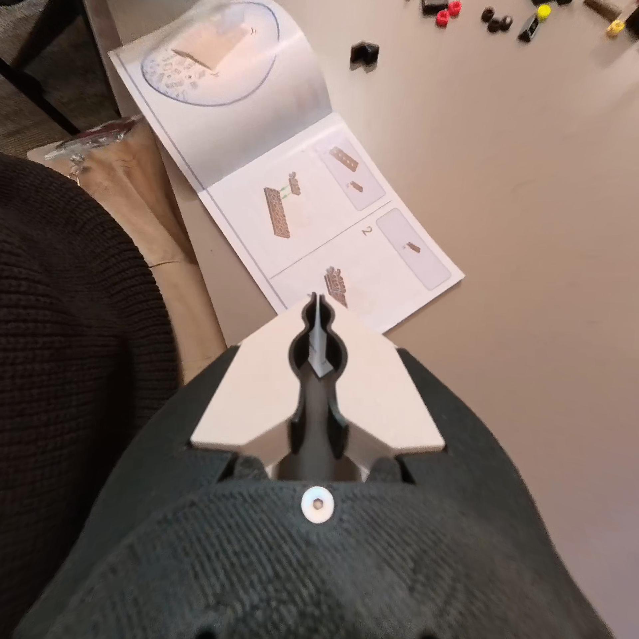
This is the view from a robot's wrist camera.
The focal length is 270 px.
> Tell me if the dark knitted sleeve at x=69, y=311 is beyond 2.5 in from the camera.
yes
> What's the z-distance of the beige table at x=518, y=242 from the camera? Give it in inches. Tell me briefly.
Approximately 6.5 in.
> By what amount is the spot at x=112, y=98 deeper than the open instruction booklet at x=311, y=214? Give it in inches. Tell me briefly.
Estimated 30.7 in.
